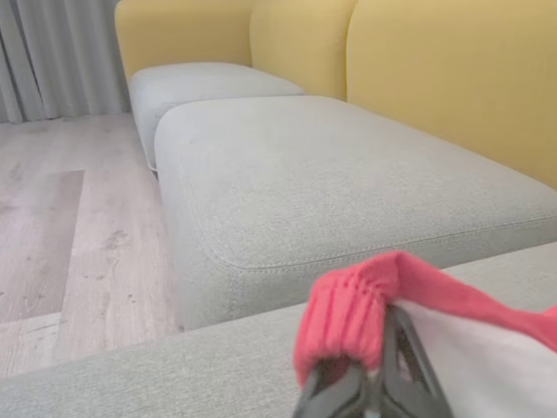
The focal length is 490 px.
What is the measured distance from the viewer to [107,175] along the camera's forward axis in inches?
84.75

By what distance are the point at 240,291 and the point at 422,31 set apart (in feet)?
2.928

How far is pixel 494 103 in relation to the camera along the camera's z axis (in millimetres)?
928

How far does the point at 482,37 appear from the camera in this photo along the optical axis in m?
0.951

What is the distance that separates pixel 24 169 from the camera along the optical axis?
91.52 inches

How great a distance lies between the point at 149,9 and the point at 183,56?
0.831 feet

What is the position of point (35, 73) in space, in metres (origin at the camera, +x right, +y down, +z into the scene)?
(-1.452, -0.807, 3.381)

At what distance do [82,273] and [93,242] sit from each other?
19.8cm

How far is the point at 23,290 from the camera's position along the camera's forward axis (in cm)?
126.4

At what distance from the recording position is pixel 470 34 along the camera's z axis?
98.9cm

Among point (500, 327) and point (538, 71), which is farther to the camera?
point (538, 71)

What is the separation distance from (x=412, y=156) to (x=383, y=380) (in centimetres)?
76.7

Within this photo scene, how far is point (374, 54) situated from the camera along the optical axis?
1.422 meters

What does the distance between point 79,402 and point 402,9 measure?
1229 mm

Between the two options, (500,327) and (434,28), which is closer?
(500,327)

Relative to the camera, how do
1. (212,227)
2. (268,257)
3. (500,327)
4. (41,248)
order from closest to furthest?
(500,327) < (268,257) < (212,227) < (41,248)

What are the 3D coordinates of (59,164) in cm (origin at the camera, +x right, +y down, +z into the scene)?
(-94.1, -18.0, 236.6)

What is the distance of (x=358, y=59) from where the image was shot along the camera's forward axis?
1.532m

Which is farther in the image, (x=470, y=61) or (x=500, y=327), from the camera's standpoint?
(x=470, y=61)

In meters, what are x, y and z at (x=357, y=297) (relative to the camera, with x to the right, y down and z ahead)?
(0.015, 0.016, 0.089)

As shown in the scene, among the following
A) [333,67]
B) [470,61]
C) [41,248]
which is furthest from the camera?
[333,67]

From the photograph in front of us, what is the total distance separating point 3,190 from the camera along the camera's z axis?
2.056m

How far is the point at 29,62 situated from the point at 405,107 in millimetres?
2821
